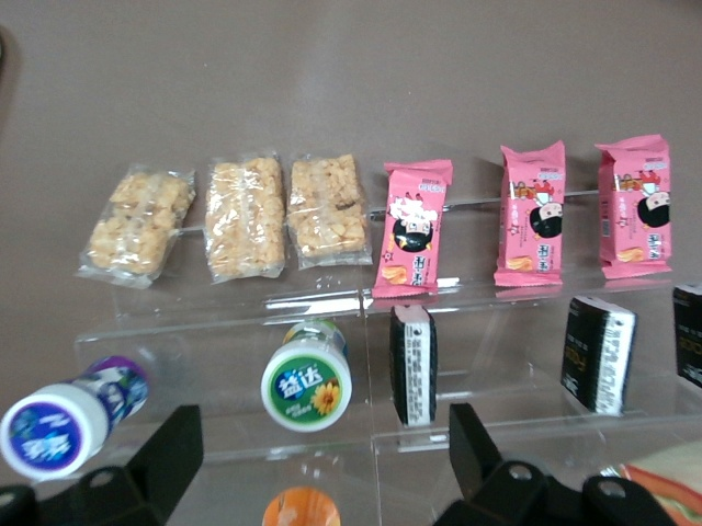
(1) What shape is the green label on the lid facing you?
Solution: Round, a circle
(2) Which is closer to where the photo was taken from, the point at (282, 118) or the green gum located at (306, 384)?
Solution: green gum located at (306, 384)
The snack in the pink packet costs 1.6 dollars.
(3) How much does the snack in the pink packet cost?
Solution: 1.6 dollars
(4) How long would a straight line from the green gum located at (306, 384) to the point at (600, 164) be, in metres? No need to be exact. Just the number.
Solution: 0.33
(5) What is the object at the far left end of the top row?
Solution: A puffed-grain snack bar in clear wrap
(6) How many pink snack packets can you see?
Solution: There are three pink snack packets.
